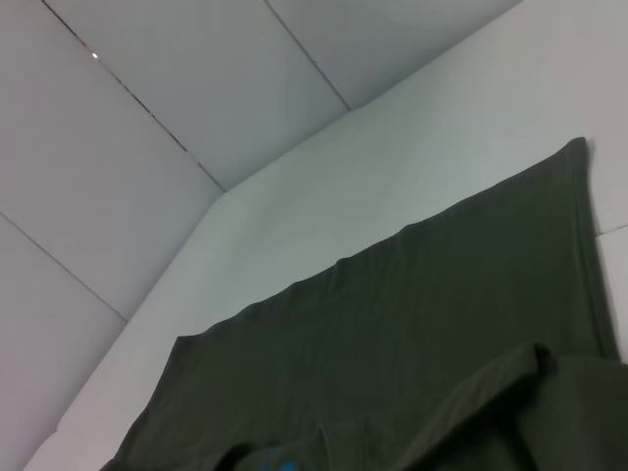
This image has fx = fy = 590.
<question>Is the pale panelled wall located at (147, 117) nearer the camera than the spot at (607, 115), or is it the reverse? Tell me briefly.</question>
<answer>The spot at (607, 115) is nearer.</answer>
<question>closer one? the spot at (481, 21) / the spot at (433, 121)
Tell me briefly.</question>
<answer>The spot at (433, 121) is closer to the camera.</answer>
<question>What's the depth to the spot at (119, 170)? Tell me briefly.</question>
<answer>About 109.2 centimeters from the camera.</answer>
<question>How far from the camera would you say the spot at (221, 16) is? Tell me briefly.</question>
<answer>About 98.6 centimeters.</answer>
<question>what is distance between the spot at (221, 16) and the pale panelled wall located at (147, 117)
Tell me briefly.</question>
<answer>About 28.5 centimeters.</answer>
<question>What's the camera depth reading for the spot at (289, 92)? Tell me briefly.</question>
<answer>Around 103.9 centimeters.</answer>
